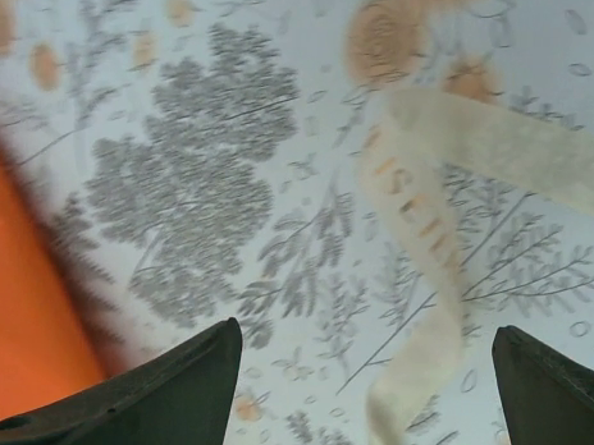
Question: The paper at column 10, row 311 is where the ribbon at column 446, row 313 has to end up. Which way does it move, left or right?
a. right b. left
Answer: b

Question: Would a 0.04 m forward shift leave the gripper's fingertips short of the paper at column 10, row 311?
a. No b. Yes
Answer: b

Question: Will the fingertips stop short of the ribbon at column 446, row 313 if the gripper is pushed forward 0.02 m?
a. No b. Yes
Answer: b

